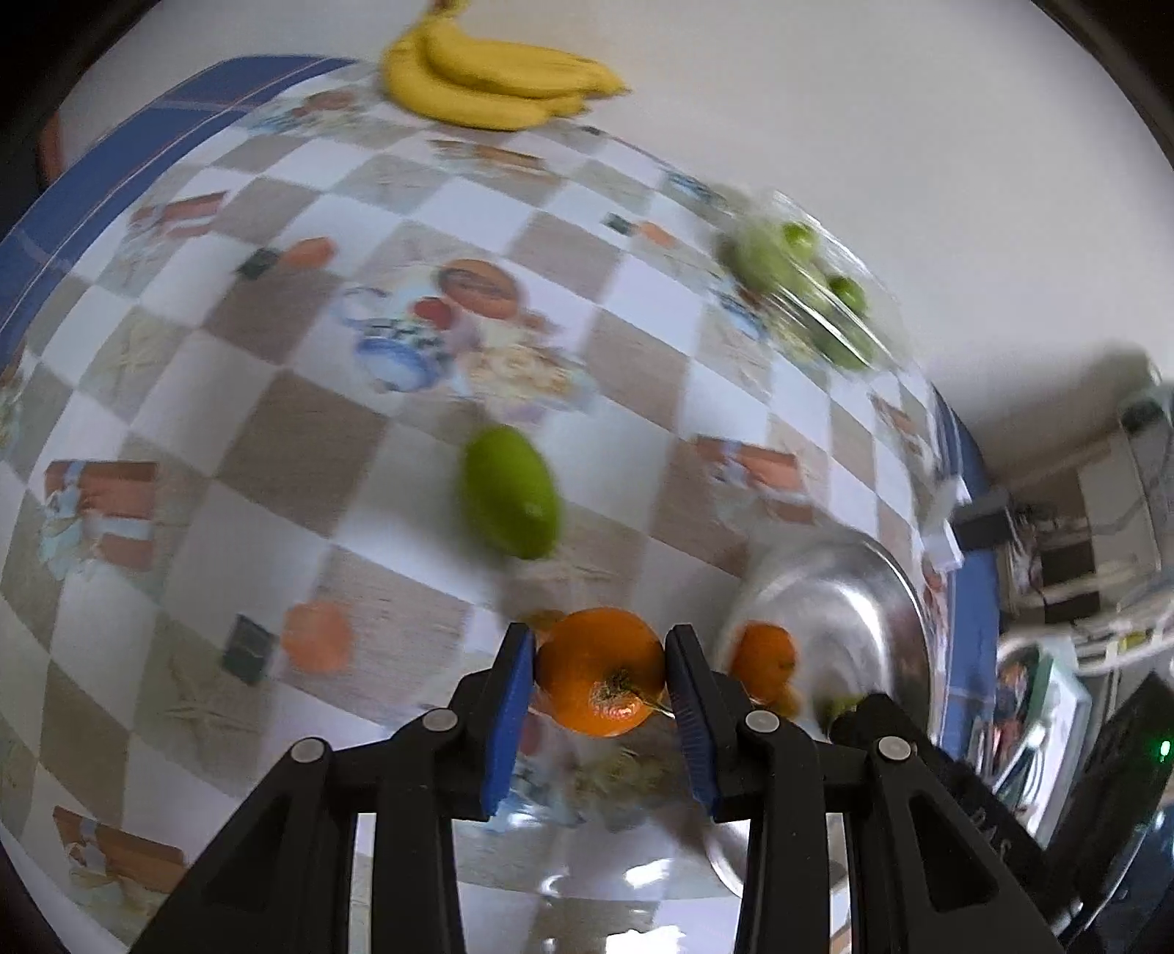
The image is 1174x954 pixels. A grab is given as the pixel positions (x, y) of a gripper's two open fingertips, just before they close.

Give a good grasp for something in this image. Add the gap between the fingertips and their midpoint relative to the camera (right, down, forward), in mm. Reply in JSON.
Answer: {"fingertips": [[447, 530], [558, 479]], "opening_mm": 55, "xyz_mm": [-38, -6, 188]}

